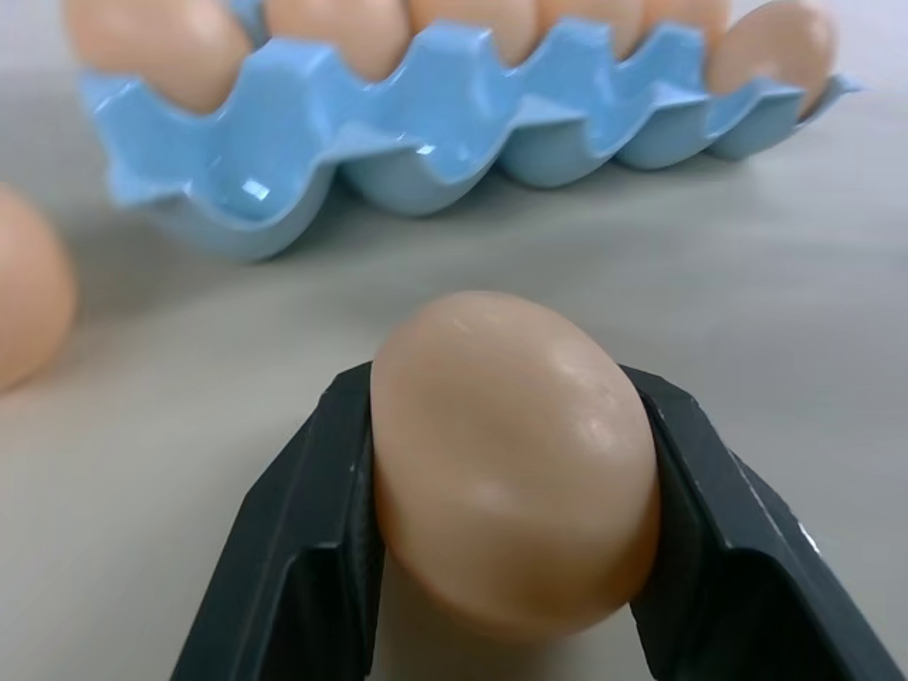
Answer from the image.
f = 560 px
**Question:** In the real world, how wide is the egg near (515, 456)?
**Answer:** It's about 1.3 in across.

